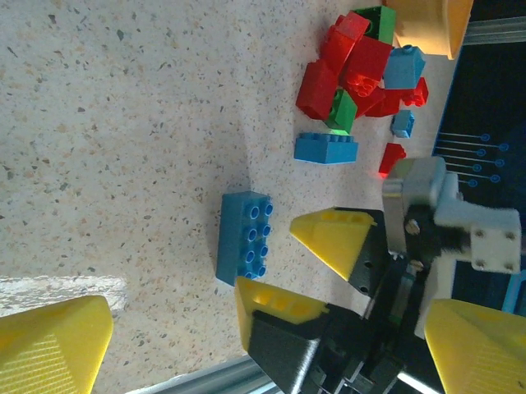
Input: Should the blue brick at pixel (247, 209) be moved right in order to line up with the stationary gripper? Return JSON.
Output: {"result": true}
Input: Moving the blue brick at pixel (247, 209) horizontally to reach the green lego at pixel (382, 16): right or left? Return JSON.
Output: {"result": "right"}
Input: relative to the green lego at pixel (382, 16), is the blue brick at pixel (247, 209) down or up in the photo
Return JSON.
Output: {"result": "down"}
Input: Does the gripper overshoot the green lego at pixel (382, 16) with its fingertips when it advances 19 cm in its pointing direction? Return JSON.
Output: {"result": false}
